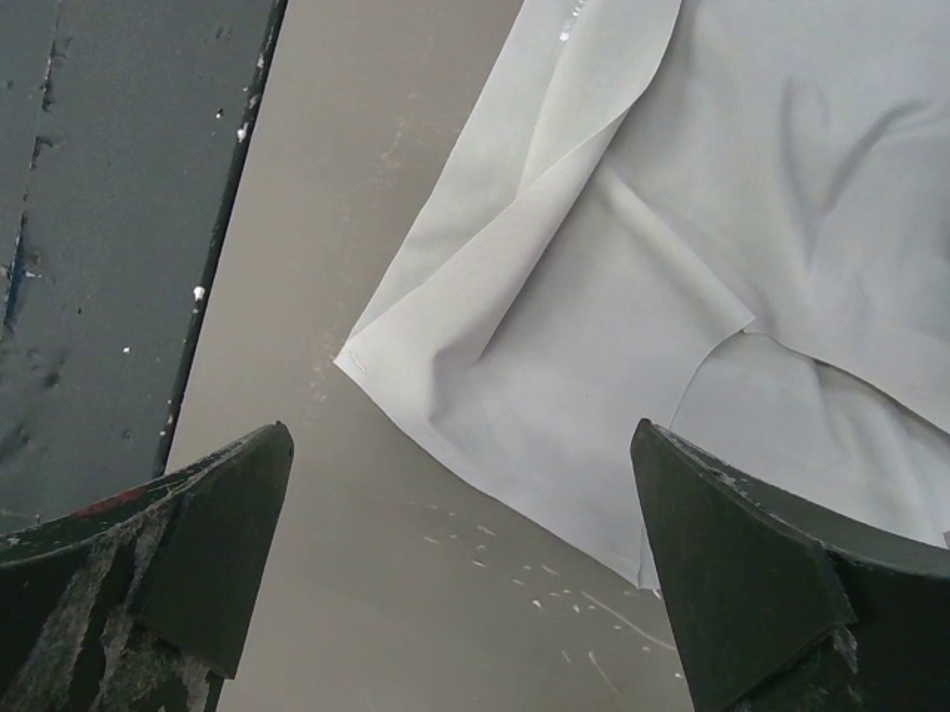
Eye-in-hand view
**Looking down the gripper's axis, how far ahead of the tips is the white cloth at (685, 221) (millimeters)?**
66 mm.

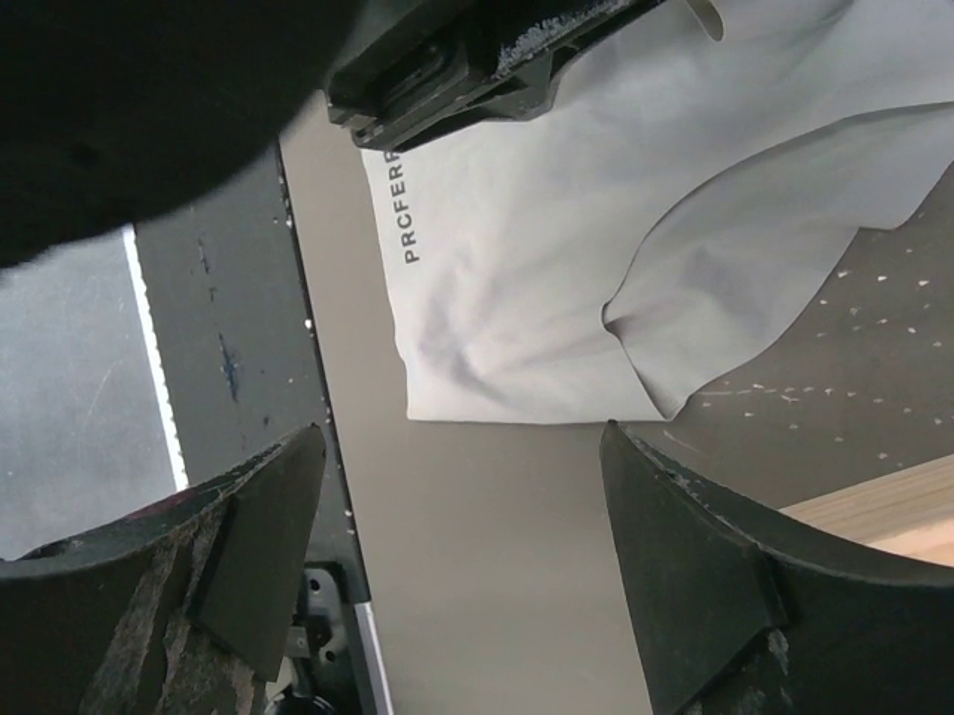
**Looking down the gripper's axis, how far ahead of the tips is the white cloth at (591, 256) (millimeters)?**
107 mm.

